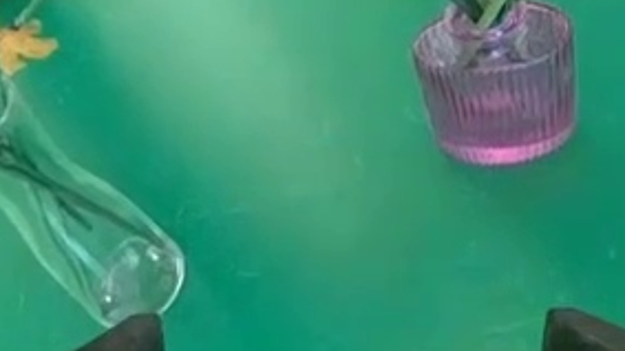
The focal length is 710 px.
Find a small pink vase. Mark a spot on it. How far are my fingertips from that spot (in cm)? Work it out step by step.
Where the fingertips would meet: pixel (348, 347), depth ≈ 10.9 cm
Small pink vase: pixel (495, 78), depth ≈ 31.4 cm
Forward = object depth - fingertip depth = 31.4 - 10.9 = 20.5 cm
Right of the fingertips ≈ 8.5 cm
Down from the fingertips ≈ -8.4 cm
Total distance = √(forward² + right² + down²) = √(20.5² + 8.5² + (-8.4)²) = 23.7 cm
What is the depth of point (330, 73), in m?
0.442
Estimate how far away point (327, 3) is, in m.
0.480
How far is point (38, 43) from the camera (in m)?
0.268
